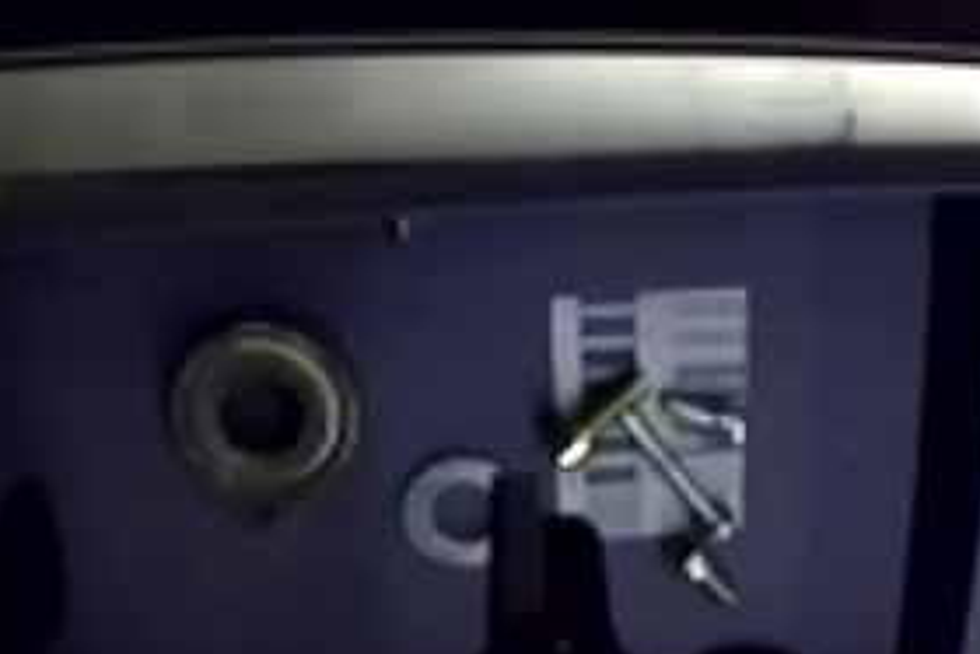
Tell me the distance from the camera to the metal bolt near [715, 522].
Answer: 25.4cm
